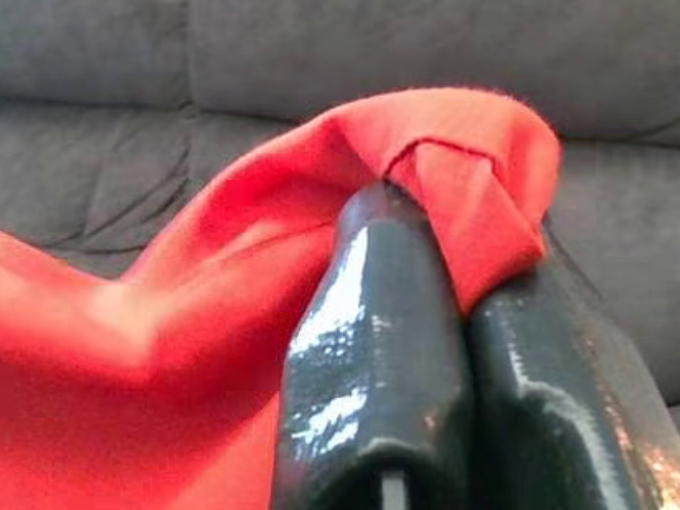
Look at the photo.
Of the fabric located at (x=462, y=169) and the surface at (x=35, y=55), the one sitting further away is the surface at (x=35, y=55).
In this image, the depth of the surface at (x=203, y=42) is roughly 73 centimeters.
In camera coordinates, the surface at (x=218, y=35) has a depth of 72 centimeters.
